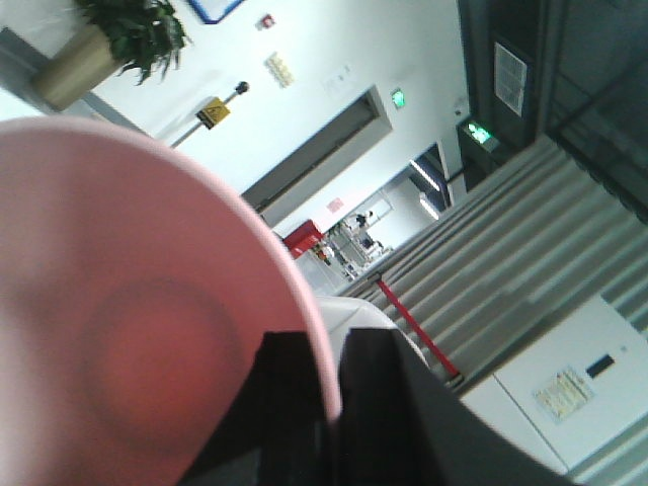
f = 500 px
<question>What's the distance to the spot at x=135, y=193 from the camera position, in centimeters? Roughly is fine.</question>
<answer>~13 cm</answer>
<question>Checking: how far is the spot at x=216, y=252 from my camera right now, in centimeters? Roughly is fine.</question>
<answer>~13 cm</answer>
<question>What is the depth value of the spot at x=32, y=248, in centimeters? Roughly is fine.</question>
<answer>~14 cm</answer>
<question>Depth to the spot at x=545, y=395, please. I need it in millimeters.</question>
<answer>~2607 mm</answer>
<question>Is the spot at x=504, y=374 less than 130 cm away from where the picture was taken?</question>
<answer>no</answer>
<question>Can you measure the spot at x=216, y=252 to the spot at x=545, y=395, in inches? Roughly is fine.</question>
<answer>~113 in</answer>
